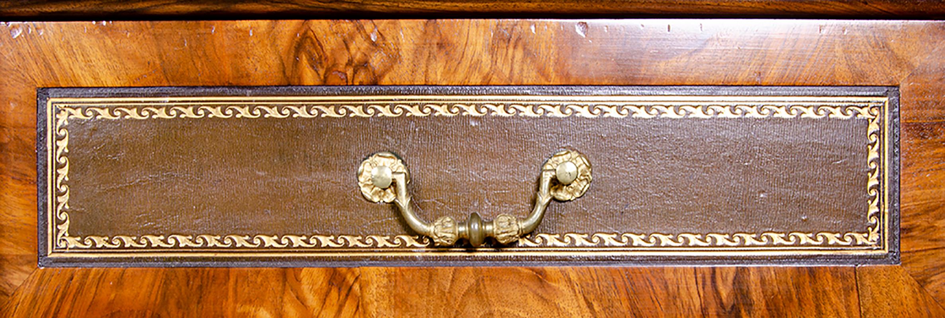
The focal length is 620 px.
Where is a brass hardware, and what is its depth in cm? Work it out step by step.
Location: (474, 229)
Edges: (365, 197), (586, 190)
Size in the image = sqrt((586 - 365)**2 + (197 - 190)**2) = 221 px
Actual size ~ 11.0 cm
Depth = focal length * actual size / size in the image = 620 * 11.0 / 221 = 30.9 cm
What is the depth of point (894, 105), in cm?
31.7
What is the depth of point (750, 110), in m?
0.319
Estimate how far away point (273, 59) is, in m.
0.321
